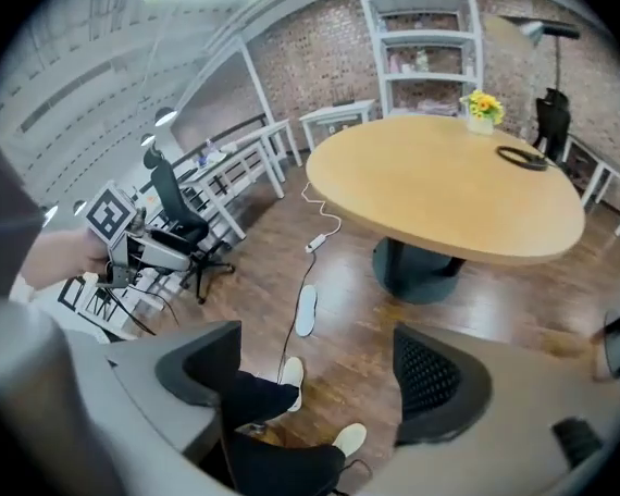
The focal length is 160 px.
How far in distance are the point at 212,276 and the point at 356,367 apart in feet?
4.91

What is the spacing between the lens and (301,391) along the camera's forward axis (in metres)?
0.72

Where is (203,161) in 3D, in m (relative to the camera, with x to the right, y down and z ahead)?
(-1.251, -1.006, 1.610)

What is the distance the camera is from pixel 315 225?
60.99 inches

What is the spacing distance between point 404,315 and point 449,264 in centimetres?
43.6

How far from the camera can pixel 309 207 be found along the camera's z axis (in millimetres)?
1781

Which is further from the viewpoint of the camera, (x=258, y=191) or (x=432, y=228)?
(x=258, y=191)

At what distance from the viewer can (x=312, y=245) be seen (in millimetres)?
1342

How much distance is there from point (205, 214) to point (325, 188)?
2.63 metres

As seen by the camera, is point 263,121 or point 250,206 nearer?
point 250,206

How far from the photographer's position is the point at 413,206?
279mm

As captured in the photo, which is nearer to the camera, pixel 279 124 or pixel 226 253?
pixel 226 253

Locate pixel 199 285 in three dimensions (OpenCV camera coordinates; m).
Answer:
(-1.020, 0.346, 1.346)

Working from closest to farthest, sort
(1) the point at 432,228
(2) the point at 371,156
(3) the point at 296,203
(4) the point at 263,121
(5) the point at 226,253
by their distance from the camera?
(1) the point at 432,228, (2) the point at 371,156, (5) the point at 226,253, (3) the point at 296,203, (4) the point at 263,121

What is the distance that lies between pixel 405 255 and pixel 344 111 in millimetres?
1664

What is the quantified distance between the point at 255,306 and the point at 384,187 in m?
1.16

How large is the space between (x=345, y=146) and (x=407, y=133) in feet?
0.92

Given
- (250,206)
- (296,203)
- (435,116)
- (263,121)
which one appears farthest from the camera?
(263,121)

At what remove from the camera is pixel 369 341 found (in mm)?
801

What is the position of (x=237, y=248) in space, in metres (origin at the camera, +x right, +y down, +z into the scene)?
(-0.775, 0.007, 1.684)

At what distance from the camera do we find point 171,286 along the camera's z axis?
165.9 centimetres

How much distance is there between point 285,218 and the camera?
5.832ft

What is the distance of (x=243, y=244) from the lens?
5.600 ft
